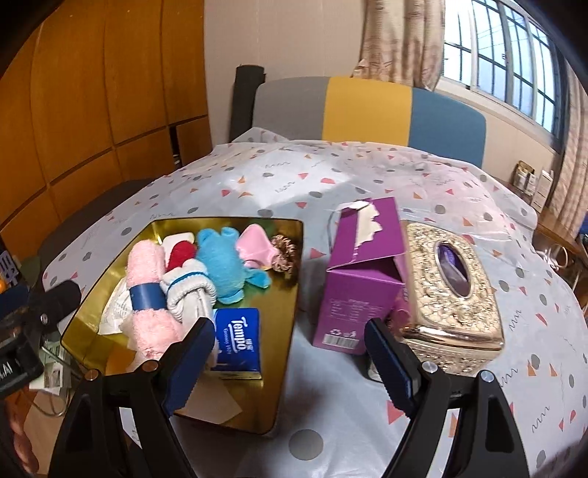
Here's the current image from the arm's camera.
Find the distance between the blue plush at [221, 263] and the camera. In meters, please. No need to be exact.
0.24 meters
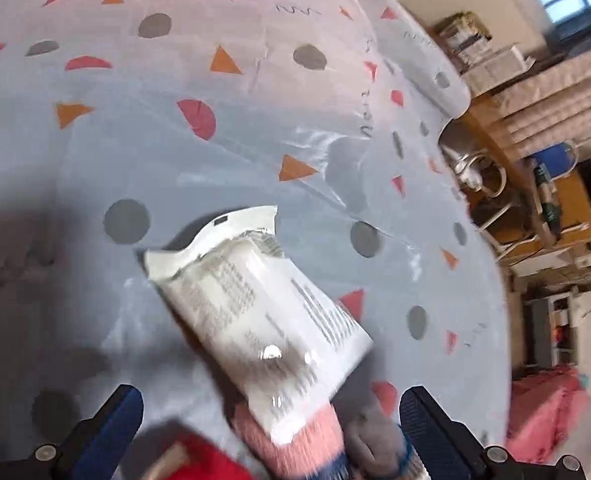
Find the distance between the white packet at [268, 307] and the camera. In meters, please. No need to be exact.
0.16 meters
